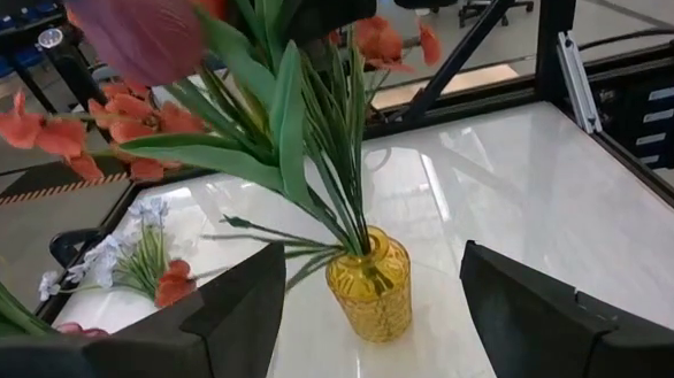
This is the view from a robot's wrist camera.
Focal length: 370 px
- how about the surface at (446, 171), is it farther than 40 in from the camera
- no
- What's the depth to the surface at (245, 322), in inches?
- 2.9 in
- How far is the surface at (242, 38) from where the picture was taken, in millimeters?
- 152 mm
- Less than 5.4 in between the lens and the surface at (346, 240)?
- no
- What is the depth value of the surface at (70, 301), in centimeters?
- 48.2 cm
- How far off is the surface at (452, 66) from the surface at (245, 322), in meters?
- 0.568 m
